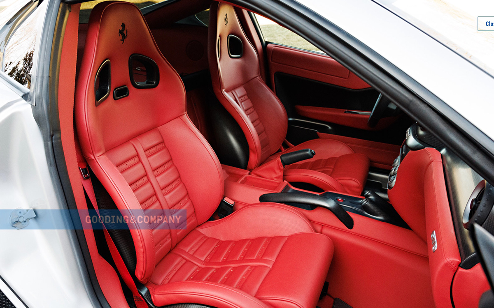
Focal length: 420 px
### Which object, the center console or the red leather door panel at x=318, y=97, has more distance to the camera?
the red leather door panel

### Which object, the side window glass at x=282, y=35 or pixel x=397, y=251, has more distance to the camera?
the side window glass at x=282, y=35

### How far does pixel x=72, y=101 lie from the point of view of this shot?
1.16 meters

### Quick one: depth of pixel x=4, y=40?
1.26 meters

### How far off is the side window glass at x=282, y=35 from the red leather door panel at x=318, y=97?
0.40 meters

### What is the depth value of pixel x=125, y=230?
1.28 meters

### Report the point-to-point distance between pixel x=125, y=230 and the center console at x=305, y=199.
0.64 meters

